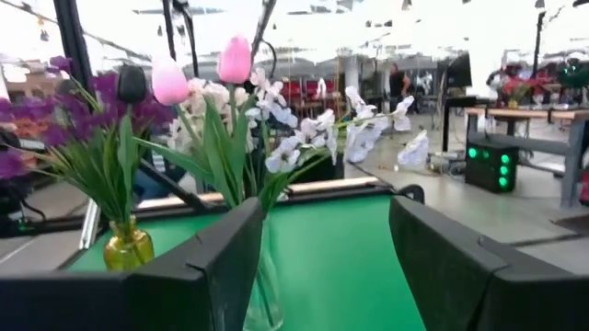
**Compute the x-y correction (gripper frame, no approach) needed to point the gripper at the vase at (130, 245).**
It's 24.9 centimetres to the left and 20.9 centimetres down in the gripper's frame.

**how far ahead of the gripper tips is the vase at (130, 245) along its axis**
26.8 centimetres forward.

